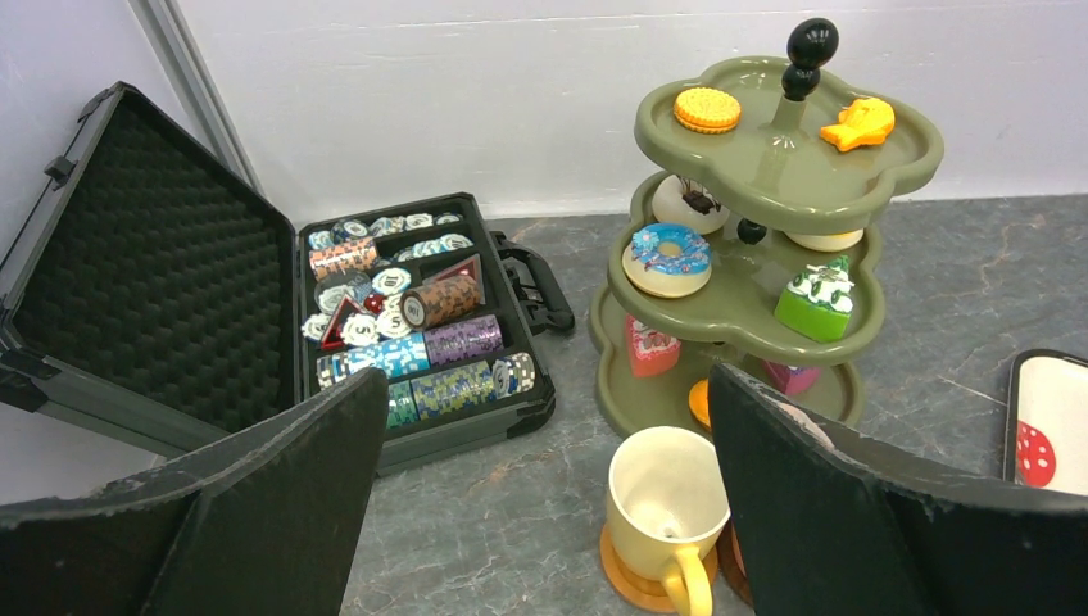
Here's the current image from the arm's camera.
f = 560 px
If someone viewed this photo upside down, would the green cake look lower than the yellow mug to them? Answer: yes
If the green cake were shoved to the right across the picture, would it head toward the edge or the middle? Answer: the edge
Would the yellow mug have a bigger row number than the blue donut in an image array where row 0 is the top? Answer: yes
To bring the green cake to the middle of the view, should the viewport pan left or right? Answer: right
